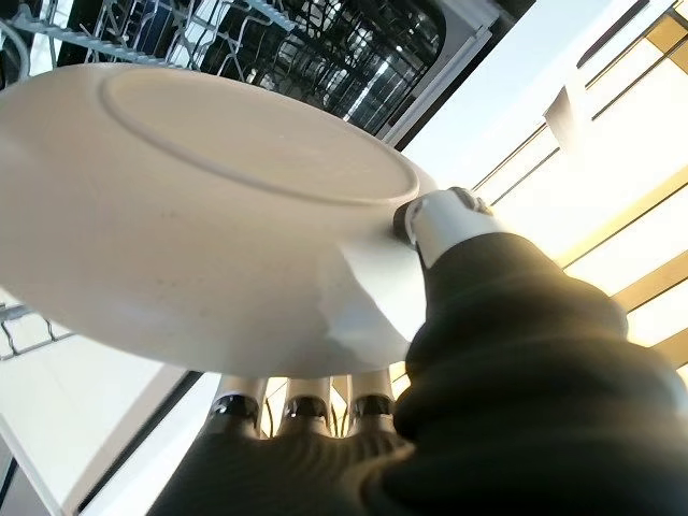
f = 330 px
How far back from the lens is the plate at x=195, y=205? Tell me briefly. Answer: In camera coordinates, the plate at x=195, y=205 has a depth of 0.081 m.
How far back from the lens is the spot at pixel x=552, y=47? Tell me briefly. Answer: In camera coordinates, the spot at pixel x=552, y=47 has a depth of 0.210 m.
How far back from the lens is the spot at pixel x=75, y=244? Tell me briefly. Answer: In camera coordinates, the spot at pixel x=75, y=244 has a depth of 0.074 m.
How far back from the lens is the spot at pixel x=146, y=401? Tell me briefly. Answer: In camera coordinates, the spot at pixel x=146, y=401 has a depth of 0.480 m.
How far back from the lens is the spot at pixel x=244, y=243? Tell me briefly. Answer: In camera coordinates, the spot at pixel x=244, y=243 has a depth of 0.082 m.
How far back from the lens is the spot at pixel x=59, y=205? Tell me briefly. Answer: In camera coordinates, the spot at pixel x=59, y=205 has a depth of 0.075 m.
